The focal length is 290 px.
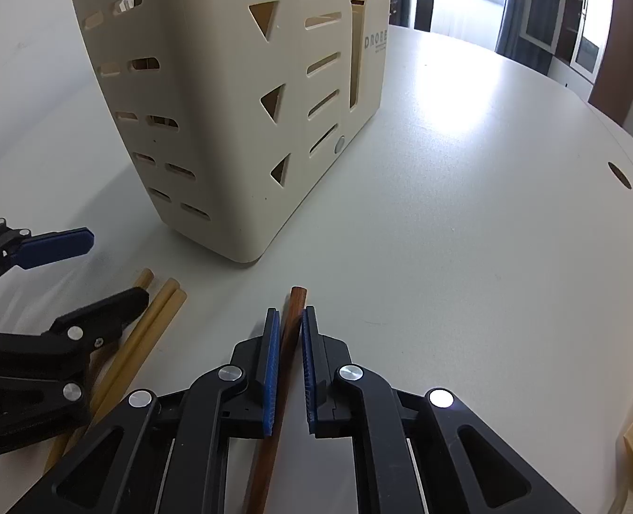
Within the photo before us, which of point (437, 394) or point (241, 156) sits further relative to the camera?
point (241, 156)

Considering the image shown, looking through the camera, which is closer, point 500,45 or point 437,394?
point 437,394

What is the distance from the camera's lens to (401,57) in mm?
384

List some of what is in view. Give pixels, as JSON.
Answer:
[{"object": "dark brown chopstick", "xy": [294, 314]}]

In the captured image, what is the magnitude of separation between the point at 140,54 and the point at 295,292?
0.13 meters

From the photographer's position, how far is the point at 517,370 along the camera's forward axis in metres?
0.13

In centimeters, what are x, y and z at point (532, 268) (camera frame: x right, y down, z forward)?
(15.8, 0.9, 16.9)

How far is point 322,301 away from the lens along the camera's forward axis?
0.510ft

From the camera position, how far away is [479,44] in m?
1.95

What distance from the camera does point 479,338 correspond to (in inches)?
5.63

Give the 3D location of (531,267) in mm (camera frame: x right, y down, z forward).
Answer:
(158, 8, 169)

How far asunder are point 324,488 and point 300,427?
3.4 cm

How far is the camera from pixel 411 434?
0.06 meters

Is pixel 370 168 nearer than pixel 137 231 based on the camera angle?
No

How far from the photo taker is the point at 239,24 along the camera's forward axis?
6.9 centimetres

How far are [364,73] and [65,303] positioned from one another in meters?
0.28

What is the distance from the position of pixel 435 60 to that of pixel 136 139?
502 millimetres

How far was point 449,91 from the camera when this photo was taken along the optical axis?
315mm
